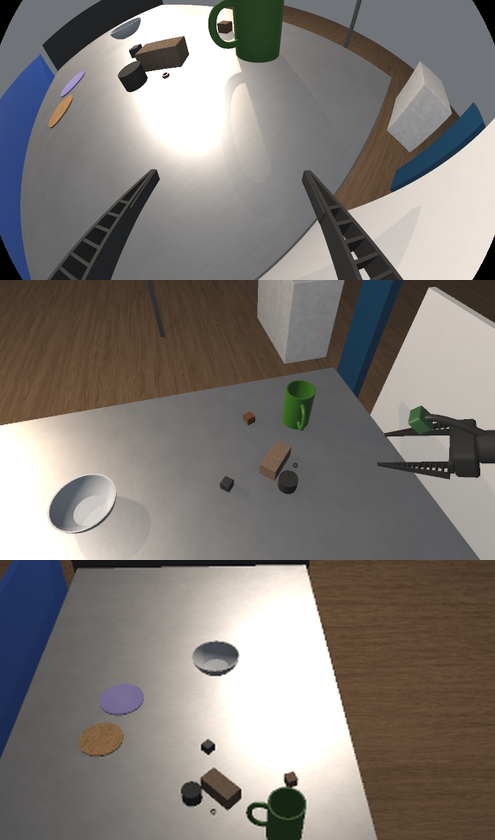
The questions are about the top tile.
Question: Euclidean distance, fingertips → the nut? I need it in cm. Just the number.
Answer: 18.1

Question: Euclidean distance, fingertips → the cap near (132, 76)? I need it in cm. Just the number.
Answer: 19.7

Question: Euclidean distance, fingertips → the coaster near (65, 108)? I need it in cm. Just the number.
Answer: 39.2

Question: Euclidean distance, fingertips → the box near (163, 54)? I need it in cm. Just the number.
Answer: 20.3

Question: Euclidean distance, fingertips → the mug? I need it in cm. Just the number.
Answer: 17.2

